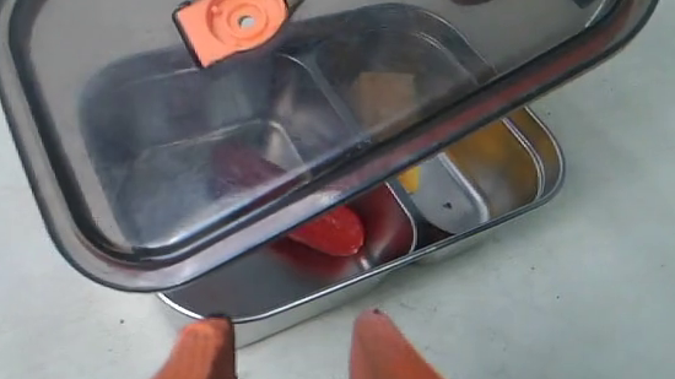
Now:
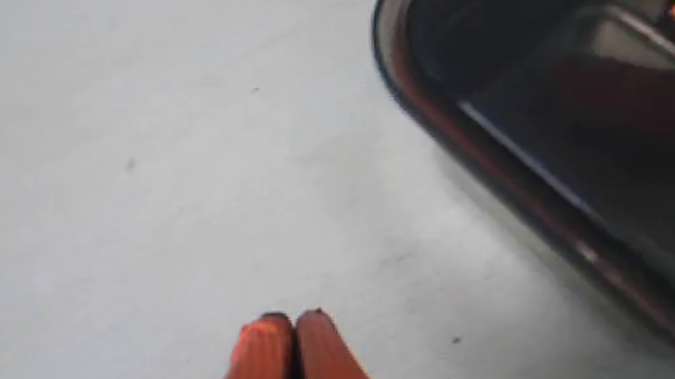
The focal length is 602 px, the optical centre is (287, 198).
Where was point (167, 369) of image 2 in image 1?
out of view
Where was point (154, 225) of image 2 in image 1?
out of view
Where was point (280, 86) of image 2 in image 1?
out of view
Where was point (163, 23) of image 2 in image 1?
out of view
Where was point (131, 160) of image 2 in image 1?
out of view
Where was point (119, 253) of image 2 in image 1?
out of view
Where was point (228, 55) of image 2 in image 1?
out of view
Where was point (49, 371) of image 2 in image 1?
out of view
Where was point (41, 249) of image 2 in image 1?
out of view
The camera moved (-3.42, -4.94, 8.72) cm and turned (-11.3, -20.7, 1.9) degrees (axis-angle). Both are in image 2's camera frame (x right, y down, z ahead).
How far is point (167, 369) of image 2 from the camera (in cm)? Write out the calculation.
Match in image 1: out of view, so can't triangulate
Depth by eye ≈ 22.2 cm
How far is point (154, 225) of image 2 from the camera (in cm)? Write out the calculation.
Match in image 1: out of view, so can't triangulate
Depth by eye ≈ 24.7 cm
